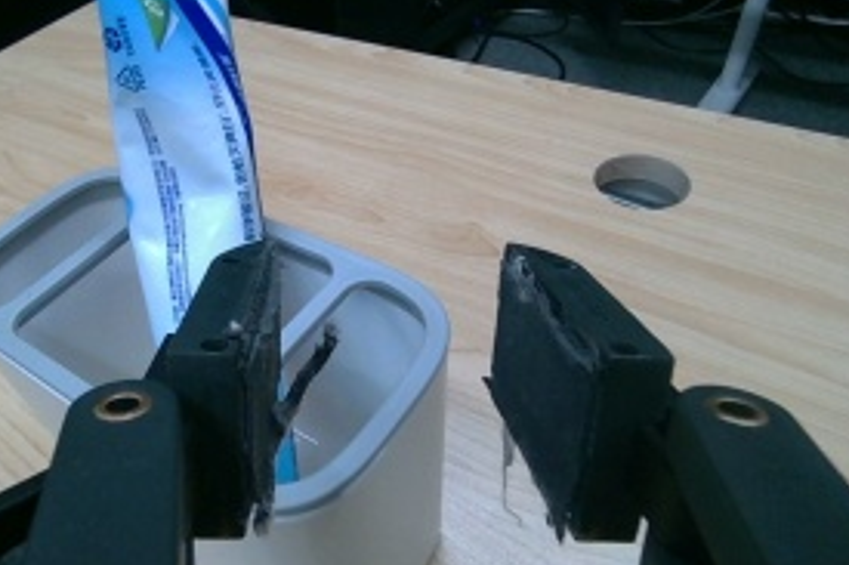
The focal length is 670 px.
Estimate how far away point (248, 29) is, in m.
0.557
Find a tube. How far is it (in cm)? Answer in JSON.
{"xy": [180, 168], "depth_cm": 18.4}
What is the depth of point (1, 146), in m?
0.473
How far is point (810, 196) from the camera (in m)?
0.344
